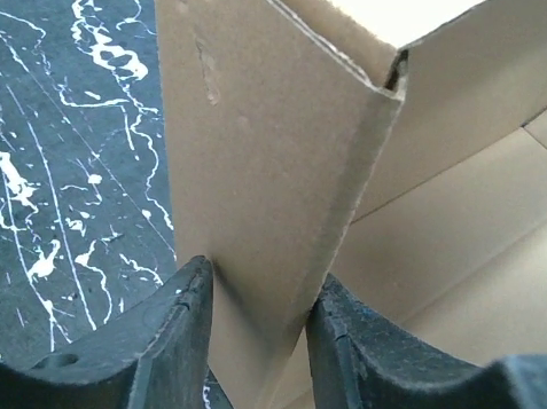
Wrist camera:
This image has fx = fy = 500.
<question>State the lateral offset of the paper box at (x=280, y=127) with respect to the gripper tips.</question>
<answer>5 millimeters to the right</answer>
